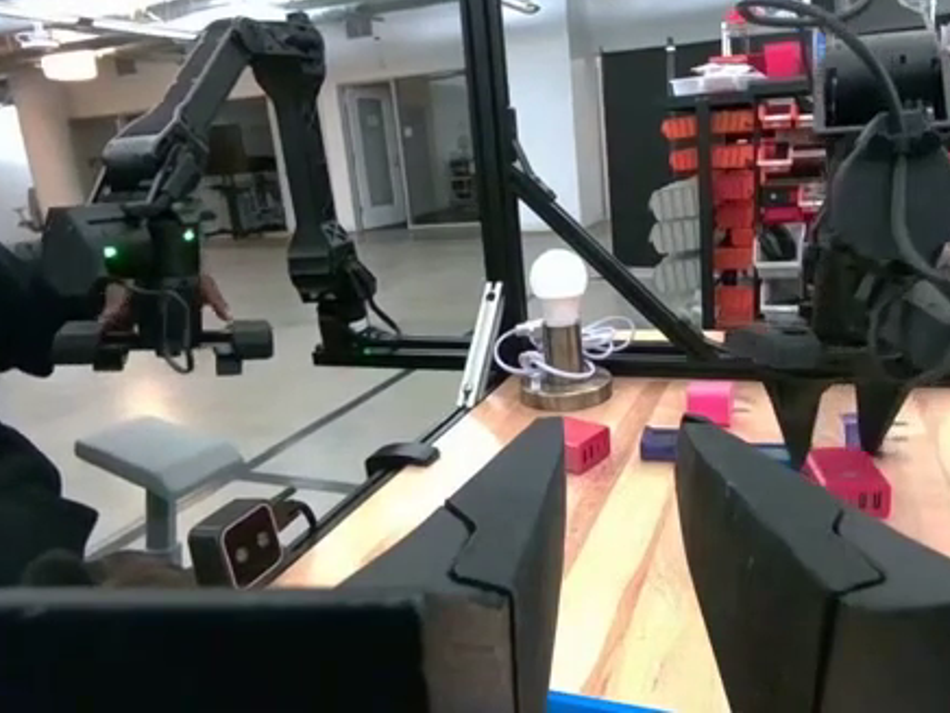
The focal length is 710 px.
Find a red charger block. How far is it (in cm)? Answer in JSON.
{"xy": [844, 469], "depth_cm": 46.9}
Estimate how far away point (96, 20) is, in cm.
485.2
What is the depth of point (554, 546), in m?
0.085
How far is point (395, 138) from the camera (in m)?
5.429
